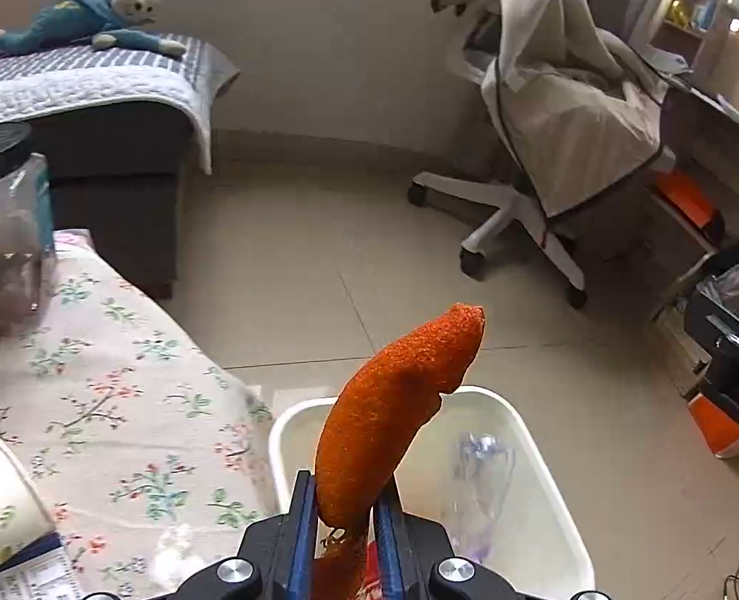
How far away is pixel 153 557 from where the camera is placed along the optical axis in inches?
8.09

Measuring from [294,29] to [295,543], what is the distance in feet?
3.972

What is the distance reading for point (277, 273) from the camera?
853 mm

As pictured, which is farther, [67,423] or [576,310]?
[576,310]

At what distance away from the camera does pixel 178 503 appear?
236mm

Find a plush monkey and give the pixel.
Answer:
(86, 20)

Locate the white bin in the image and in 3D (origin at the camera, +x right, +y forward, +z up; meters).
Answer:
(562,521), at (0.158, 0.303, -0.170)

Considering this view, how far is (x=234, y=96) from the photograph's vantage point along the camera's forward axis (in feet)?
3.527

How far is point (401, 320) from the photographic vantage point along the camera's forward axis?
0.855 metres

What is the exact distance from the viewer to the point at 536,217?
3.717 feet

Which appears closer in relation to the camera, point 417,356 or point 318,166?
point 417,356

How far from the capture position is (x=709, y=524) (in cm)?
69.5

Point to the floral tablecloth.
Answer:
[123, 405]

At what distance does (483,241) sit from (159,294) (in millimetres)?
728

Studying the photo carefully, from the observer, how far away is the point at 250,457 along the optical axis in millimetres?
291

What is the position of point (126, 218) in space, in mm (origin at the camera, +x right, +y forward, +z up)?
(-346, 576, 131)

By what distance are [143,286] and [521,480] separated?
635 mm

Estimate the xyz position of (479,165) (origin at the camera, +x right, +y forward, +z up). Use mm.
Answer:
(346, 1350, 432)

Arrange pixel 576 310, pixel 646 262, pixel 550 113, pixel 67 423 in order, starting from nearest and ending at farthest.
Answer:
pixel 67 423, pixel 550 113, pixel 576 310, pixel 646 262

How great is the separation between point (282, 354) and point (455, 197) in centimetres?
83.5
